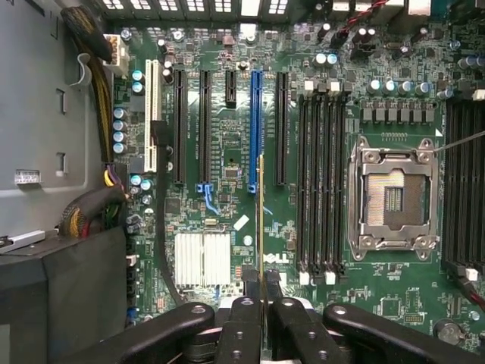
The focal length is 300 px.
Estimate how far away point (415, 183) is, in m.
0.245
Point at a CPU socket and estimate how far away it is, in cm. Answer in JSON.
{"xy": [393, 199], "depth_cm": 24.6}
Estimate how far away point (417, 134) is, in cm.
24.7
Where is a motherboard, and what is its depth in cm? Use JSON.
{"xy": [228, 136], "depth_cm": 24.3}
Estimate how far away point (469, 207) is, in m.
0.247
